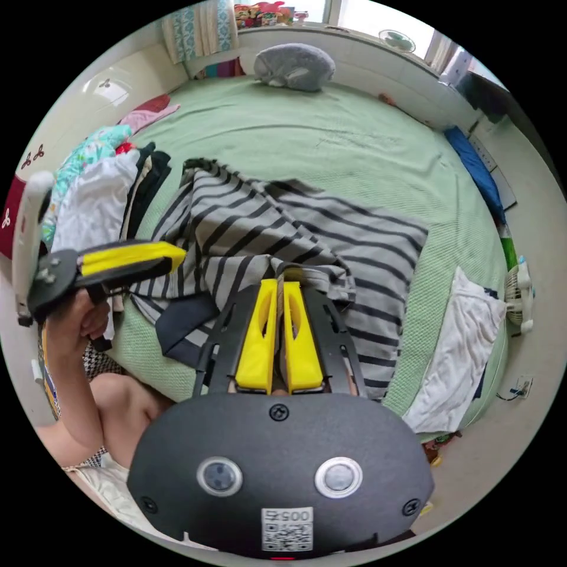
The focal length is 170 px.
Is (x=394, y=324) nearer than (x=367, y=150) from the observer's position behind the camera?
Yes

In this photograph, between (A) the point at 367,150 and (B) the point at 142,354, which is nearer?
(B) the point at 142,354

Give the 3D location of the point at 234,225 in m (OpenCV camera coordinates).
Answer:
(-0.059, -0.073, 0.181)

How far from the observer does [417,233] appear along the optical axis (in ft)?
0.678

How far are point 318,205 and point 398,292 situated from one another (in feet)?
0.577

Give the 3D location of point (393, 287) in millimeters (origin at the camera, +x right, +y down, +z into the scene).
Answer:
(150, 0, 200)

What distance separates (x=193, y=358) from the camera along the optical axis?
0.216 m

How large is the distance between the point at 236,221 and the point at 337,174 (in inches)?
9.38

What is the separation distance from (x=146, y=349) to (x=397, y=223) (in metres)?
0.480

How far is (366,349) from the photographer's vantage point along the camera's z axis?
0.197 meters

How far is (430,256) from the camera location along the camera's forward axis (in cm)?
24.2

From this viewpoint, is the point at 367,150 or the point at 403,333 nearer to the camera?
the point at 403,333

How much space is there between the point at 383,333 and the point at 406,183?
35.2 cm

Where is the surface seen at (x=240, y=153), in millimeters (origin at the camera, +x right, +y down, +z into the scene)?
(-97, -292, 284)

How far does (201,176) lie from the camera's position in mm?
222

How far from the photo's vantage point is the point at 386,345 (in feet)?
0.642

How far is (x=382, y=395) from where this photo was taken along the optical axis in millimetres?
187

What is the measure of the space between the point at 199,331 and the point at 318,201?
0.890 feet

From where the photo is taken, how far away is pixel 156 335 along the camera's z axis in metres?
0.218

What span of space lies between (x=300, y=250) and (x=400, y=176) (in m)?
0.356

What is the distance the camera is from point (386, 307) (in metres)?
0.199
